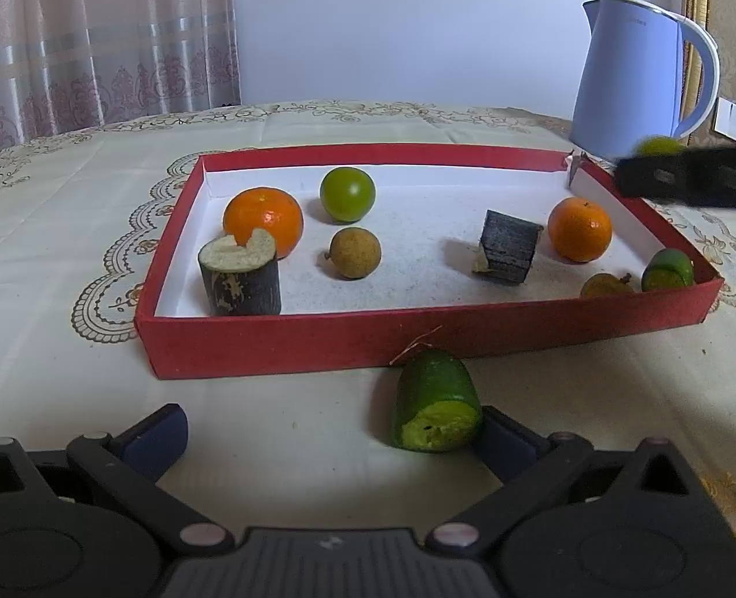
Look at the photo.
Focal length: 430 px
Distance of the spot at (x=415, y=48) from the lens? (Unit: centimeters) approx. 97.8cm
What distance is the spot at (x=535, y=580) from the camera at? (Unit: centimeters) approx. 4.7cm
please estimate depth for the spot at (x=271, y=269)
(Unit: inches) approx. 6.9in
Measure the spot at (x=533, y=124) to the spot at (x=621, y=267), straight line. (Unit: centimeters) approx. 39.2cm
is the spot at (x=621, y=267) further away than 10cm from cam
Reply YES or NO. YES
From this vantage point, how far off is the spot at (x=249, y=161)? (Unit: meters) approx. 0.286m
